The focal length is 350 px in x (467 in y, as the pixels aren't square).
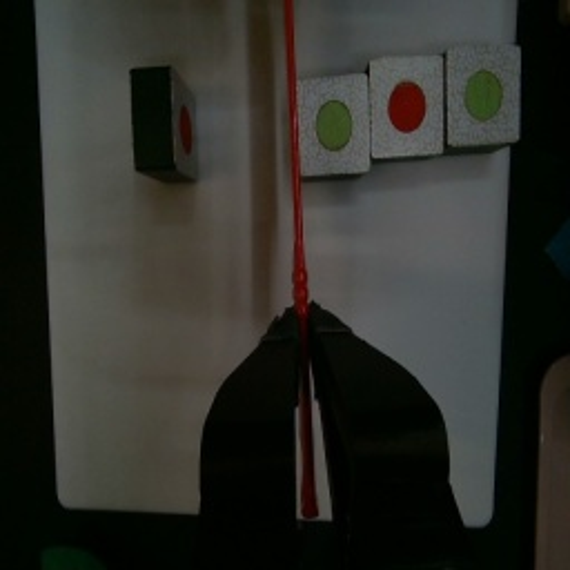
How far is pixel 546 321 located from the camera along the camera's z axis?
205mm

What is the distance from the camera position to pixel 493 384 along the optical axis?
210mm

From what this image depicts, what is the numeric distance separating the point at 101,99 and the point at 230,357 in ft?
0.463

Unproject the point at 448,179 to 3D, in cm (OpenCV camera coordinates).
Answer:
(9.4, -4.6, 20.2)

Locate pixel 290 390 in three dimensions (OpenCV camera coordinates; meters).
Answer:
(0.001, 0.019, 0.084)

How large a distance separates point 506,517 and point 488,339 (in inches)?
3.44

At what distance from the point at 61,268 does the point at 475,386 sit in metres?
0.264

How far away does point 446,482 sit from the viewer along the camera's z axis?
2.82 inches

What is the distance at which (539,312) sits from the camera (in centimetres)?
20.5

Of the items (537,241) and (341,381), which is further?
(537,241)

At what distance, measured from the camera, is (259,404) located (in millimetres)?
80

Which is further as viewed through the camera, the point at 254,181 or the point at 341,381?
the point at 254,181

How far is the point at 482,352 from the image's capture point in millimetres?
209

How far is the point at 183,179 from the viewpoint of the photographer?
197 millimetres

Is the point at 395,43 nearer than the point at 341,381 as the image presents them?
No

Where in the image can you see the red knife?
[297,159]

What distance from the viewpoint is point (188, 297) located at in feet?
0.709

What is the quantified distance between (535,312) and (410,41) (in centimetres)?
14.0
